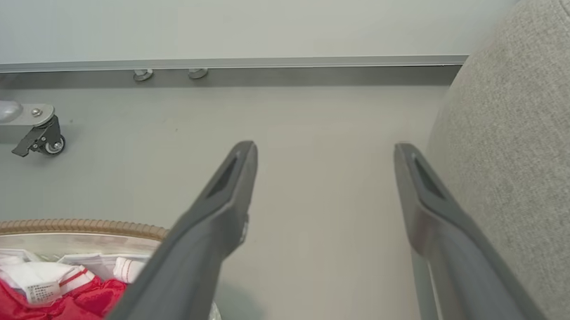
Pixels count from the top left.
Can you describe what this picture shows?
Two grey gripper fingers reach over a plain pale floor, with a basket of red and white cloth at the lower left, a caster on the left, a white panel along the top and a grey fabric-covered object on the right.
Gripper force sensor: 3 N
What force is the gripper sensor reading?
3 N
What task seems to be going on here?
Possibly handling laundry; it isn't certain
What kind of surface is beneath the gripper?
A plain, pale grey floor
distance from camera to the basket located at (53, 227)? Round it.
0.34 metres
